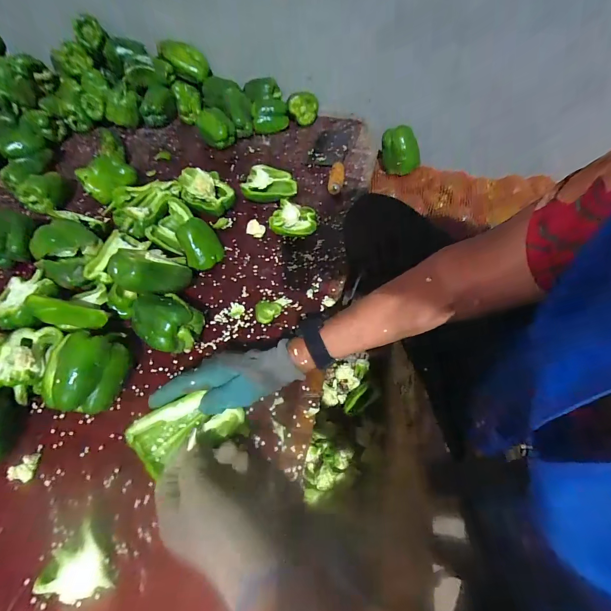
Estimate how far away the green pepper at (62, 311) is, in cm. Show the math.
Edges: (26, 306), (108, 321)
Physical span ≈ 11.5 cm
Apparent span = sqrt((108 - 26)^2 + (321 - 306)^2) = 83 px
Focal length ≈ 330 px
Distance from the camera = focal length * physical span / apparent span = 330 * 11.5 / 83 = 45.7 cm
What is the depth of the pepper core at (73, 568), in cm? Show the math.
Edges: (31, 591), (107, 553)
Physical span ≈ 8.3 cm
Apparent span = sqrt((107 - 31)^2 + (591 - 553)^2) = 85 px
Distance from the camera = focal length * physical span / apparent span = 330 * 8.3 / 85 = 32.2 cm
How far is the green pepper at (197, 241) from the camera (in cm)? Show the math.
Edges: (187, 219), (211, 268)
Physical span ≈ 9.5 cm
Apparent span = sqrt((211 - 187)^2 + (268 - 219)^2) = 55 px
Distance from the camera = focal length * physical span / apparent span = 330 * 9.5 / 55 = 57.0 cm
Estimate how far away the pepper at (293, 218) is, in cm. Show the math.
Edges: (268, 220), (318, 220)
Physical span ≈ 9.3 cm
Apparent span = 318 - 268 = 50 px
Distance from the camera = focal length * physical span / apparent span = 330 * 9.3 / 50 = 61.4 cm
